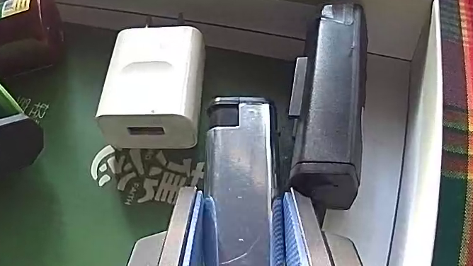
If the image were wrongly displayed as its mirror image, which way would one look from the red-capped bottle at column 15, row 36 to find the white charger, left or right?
left
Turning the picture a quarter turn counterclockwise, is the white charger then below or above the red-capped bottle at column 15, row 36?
above
